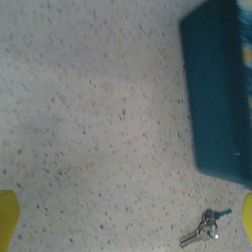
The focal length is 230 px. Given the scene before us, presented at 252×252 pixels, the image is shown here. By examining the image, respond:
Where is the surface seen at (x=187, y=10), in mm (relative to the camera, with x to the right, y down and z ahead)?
(66, -125, 240)

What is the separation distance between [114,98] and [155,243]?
0.14m

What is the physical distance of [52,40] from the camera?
0.630 feet

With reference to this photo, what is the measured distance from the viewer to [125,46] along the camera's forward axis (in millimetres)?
215

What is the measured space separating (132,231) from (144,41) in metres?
0.18

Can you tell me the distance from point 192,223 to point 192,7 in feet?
0.76

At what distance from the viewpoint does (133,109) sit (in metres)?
0.22

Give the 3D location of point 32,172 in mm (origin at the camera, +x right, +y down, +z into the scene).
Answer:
(-76, 38, 186)

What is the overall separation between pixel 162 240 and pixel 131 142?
0.10 meters

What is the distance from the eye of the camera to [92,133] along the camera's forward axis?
20.3cm

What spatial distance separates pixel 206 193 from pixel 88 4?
0.731 feet

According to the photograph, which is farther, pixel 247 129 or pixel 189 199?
pixel 189 199

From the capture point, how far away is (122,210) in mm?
212

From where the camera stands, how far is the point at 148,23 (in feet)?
0.73

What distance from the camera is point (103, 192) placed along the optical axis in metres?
0.21

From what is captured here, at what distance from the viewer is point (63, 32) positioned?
195mm

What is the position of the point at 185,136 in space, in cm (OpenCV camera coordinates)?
(6.2, 1.1, 23.6)

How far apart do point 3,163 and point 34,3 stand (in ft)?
0.44

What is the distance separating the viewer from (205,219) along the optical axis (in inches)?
9.55
